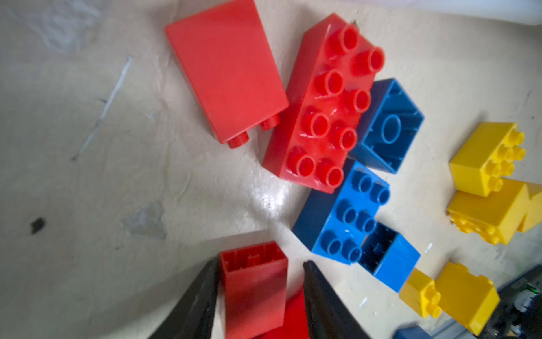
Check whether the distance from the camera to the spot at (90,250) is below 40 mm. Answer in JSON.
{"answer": false}
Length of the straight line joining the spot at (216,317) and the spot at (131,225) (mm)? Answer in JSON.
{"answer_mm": 66}
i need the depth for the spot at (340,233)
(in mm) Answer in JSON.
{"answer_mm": 100}
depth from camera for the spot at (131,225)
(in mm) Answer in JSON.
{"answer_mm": 79}
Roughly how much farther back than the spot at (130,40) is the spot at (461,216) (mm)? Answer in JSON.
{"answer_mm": 95}
